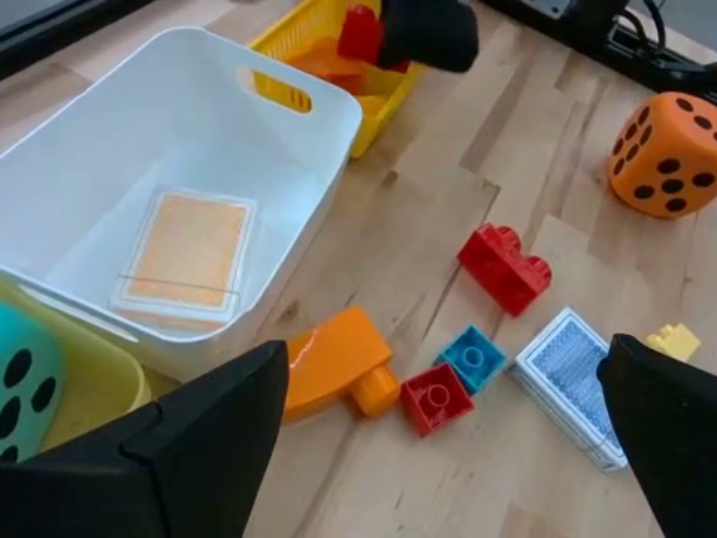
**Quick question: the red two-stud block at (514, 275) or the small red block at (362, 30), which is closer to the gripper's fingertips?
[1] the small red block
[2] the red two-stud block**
[2] the red two-stud block

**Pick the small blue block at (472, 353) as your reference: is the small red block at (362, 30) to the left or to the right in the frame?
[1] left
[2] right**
[1] left

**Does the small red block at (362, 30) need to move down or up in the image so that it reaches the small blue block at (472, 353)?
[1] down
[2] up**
[1] down

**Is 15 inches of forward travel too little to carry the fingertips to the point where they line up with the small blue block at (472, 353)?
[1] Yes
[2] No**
[2] No

